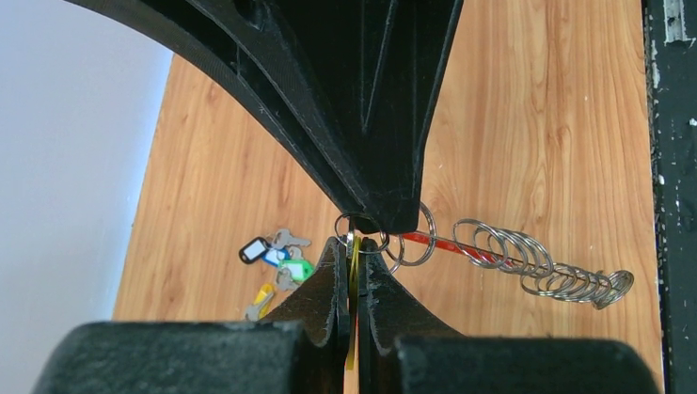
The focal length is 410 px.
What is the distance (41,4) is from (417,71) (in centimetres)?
73.4

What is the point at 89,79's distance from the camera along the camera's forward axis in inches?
26.24

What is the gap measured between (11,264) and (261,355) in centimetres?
71.9

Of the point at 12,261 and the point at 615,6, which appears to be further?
the point at 12,261

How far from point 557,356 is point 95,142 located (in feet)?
2.543

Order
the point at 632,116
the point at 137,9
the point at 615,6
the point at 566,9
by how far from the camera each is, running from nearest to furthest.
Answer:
the point at 137,9, the point at 632,116, the point at 615,6, the point at 566,9

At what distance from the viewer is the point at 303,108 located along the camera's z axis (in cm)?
10.5

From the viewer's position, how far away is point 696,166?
264mm

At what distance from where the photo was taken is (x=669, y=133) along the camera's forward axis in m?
0.278

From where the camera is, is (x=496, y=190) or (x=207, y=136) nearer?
(x=496, y=190)

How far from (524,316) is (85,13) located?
0.772 meters

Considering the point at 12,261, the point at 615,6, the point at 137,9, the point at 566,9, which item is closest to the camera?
the point at 137,9

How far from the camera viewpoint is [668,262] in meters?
0.260

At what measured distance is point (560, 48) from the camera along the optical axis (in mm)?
340

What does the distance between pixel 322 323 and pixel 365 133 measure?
0.056 m

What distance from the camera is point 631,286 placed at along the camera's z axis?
0.269m

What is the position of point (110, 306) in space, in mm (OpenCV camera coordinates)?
(-393, 180, 673)

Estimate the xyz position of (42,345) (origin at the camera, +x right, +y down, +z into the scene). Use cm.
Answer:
(-45.0, 21.9, 59.9)

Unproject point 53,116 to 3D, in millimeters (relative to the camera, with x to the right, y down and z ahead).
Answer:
(-449, -123, 622)

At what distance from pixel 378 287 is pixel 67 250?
69.2cm

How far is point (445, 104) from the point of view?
39.2cm

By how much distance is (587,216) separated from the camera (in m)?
0.296

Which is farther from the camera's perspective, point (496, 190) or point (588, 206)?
point (496, 190)
